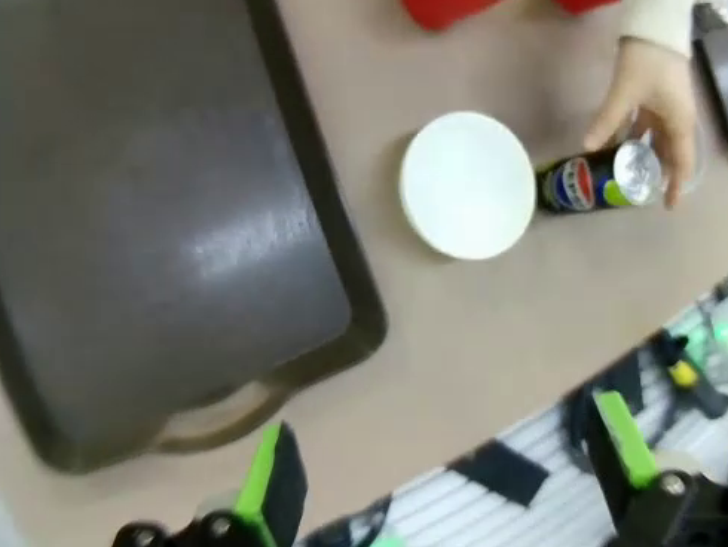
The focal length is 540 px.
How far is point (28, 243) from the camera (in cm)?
31.4
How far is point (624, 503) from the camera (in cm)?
9.3
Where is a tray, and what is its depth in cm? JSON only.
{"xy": [161, 256], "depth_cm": 35.4}
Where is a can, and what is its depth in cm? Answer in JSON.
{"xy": [620, 176], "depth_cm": 37.9}
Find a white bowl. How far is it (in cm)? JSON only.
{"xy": [468, 183], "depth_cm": 41.2}
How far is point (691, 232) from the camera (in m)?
0.57
